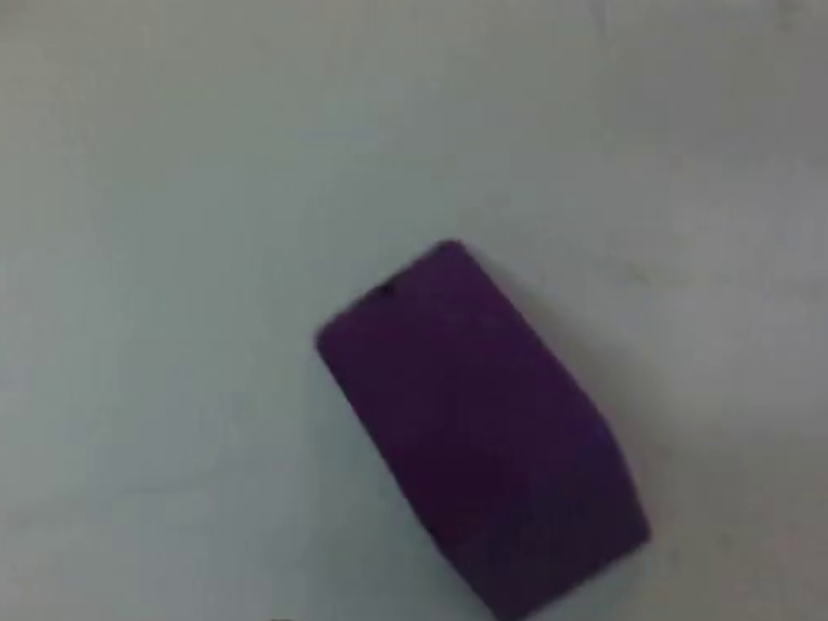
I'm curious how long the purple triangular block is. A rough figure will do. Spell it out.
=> Six centimetres
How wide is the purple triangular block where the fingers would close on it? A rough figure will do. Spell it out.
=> Three centimetres
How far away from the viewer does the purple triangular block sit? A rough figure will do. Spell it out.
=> Fourteen centimetres
